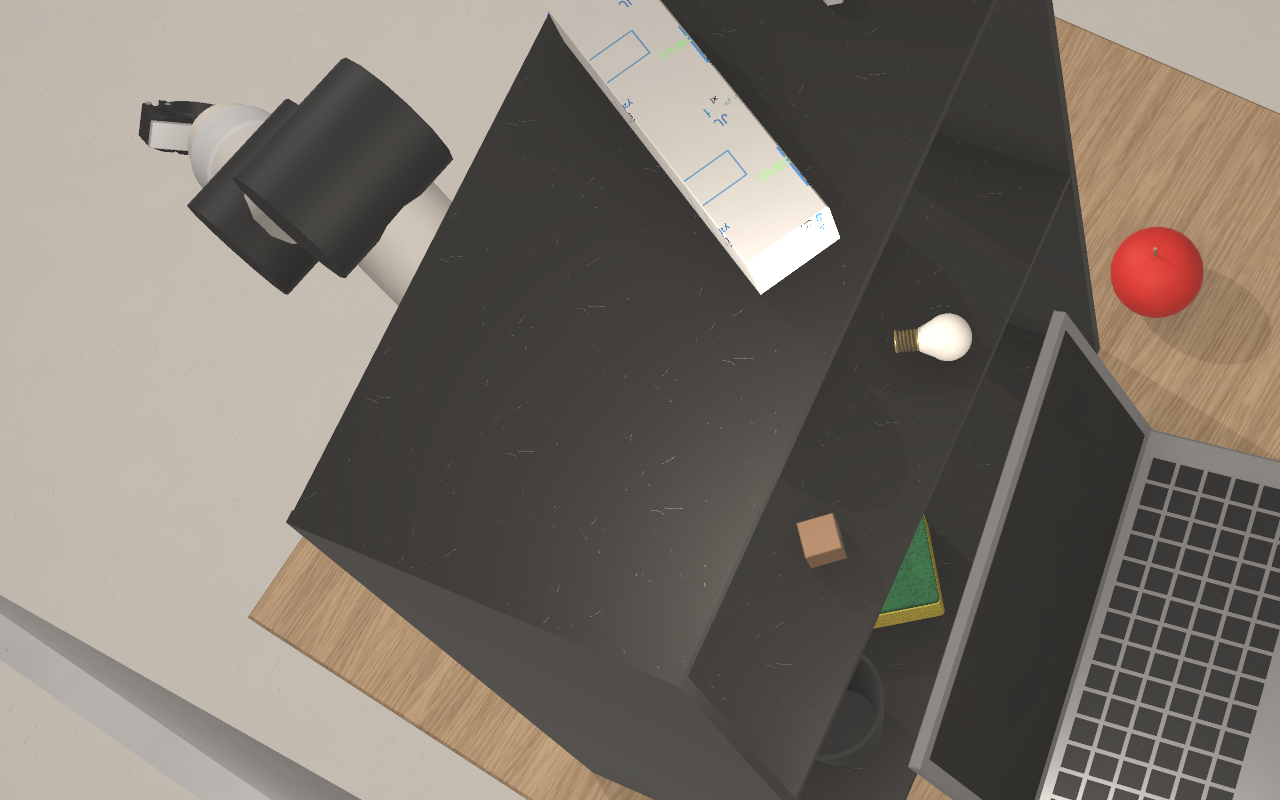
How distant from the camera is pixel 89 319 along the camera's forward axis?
2.896 m

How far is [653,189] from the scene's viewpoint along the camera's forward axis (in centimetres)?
109.1

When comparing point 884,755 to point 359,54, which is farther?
point 359,54

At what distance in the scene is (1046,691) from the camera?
1.482m

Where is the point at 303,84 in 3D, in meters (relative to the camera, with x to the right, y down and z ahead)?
(-0.438, -0.411, 2.948)

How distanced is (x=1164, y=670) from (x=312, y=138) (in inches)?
25.97

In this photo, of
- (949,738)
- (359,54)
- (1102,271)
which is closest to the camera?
(949,738)

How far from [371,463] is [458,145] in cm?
182.2

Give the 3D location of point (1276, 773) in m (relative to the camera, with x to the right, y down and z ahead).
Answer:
(0.413, 0.242, 1.468)

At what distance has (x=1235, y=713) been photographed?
58.55 inches

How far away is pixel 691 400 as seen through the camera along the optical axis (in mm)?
1046

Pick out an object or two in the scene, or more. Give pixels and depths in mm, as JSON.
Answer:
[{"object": "box", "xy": [700, 134], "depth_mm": 1056}, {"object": "laptop", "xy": [1113, 611], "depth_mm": 1531}]

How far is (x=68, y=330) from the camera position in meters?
2.898

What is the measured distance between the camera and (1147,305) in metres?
1.574

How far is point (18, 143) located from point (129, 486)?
54.2 centimetres

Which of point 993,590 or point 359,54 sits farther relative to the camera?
point 359,54

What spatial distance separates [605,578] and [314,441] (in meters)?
1.772

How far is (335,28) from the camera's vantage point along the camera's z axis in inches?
116.84
